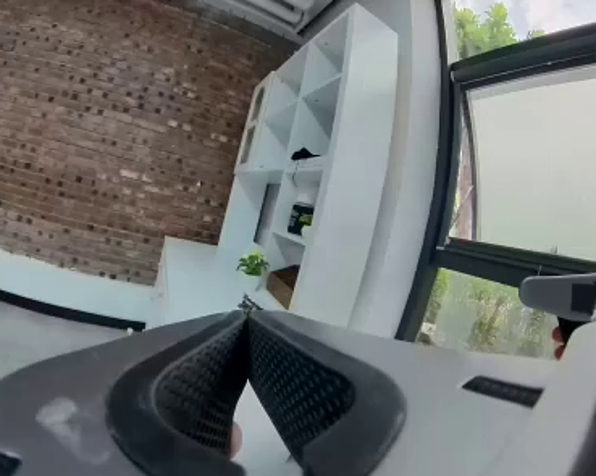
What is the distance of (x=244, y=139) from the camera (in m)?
1.437

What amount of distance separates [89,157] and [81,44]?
0.800m

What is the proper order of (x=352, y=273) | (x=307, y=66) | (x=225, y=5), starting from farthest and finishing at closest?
(x=225, y=5) > (x=307, y=66) > (x=352, y=273)

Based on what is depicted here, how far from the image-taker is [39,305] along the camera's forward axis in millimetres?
1065

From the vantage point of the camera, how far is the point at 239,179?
1.528 meters

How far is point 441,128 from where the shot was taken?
98.8 cm

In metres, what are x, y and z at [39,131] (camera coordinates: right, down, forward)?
(-1.567, -0.606, 0.875)

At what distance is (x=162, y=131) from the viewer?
1.308 metres

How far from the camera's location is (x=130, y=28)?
992mm

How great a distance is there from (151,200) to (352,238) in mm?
1275

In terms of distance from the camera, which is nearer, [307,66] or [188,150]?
[307,66]

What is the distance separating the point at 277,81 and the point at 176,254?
1.127m

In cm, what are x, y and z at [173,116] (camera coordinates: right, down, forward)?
(-79.7, -78.9, 132.2)

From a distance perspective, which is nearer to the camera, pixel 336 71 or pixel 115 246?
pixel 336 71

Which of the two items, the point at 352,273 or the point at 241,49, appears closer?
the point at 352,273

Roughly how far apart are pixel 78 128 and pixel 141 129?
0.419m

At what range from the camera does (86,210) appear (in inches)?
45.82

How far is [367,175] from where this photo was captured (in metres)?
0.794

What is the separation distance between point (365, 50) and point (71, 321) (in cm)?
221.9

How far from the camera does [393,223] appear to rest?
89.5 cm

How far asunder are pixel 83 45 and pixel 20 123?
26.43 inches

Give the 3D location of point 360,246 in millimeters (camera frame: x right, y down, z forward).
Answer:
(210, 29, 837)

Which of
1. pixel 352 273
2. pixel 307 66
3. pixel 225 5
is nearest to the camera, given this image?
pixel 352 273
